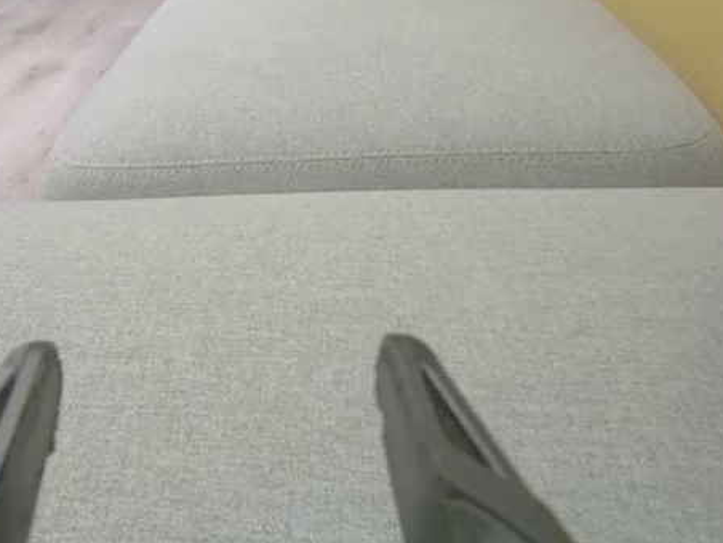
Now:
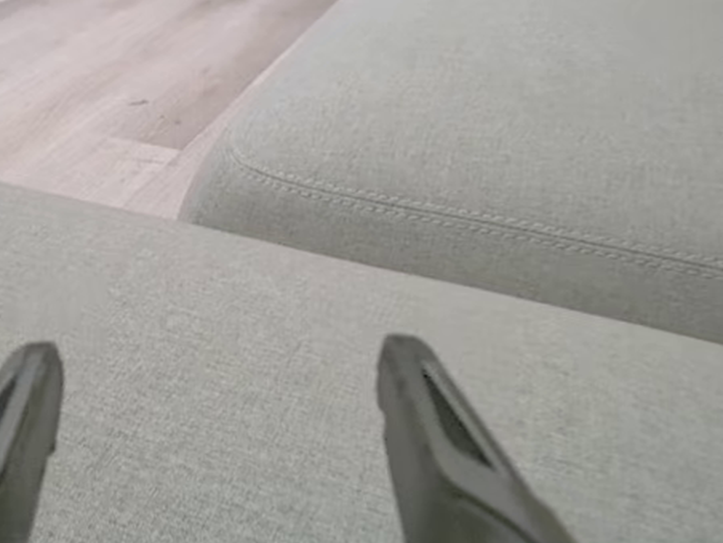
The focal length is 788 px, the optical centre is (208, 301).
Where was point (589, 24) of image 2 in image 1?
[307, 20]
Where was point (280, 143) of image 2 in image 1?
[92, 144]
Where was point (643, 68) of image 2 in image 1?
[343, 41]
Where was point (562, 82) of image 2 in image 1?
[286, 61]
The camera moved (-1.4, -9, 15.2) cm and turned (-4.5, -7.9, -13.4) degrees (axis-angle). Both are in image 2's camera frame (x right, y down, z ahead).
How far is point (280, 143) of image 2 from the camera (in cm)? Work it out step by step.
Same point in image 1: (92, 144)
Lens distortion: small
Corrected for the turn = (92, 144) rotated by (4.5, 7.9, 13.4) degrees = (247, 70)
Disparity in y = 70 - 143 = -73 px
Pixels from centre = 70 - 301 = -231 px
Depth = (focal length · move down - pixels from centre · move ahead) / disparity = (788 · (-9) - (-231) · 15.2) / (-73) = (-7092 - (-3511.2)) / (-73) = -3580.8 / (-73) = 49.1 cm
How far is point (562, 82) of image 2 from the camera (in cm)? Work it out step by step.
Same point in image 1: (286, 61)
Lens distortion: small
Corrected for the turn = (286, 61) rotated by (4.5, 7.9, 13.4) degrees = (465, 23)
Disparity in x = 465 - 562 = -97 px
Pixels from centre = 465 - 208 = 257 px
Depth = (focal length · move right - pixels from centre · move ahead) / disparity = (788 · (-1.4) - 257 · 15.2) / (-97) = (-1103.2 - 3906.4) / (-97) = -5009.6 / (-97) = 51.6 cm
